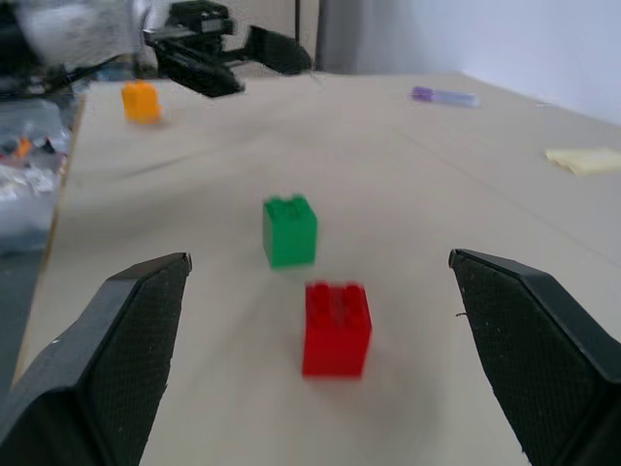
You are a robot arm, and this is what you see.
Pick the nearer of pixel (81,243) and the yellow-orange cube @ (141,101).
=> Pixel (81,243) sits closer.
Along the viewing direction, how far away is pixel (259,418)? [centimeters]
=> It's roughly 17.3 centimeters from the lens.
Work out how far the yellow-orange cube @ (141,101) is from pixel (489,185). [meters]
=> I'd say 0.420 meters.
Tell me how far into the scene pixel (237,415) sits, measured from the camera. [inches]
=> It's about 6.8 inches away.
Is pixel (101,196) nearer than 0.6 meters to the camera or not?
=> Yes.
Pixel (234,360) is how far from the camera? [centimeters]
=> I'd say 19.9 centimeters.
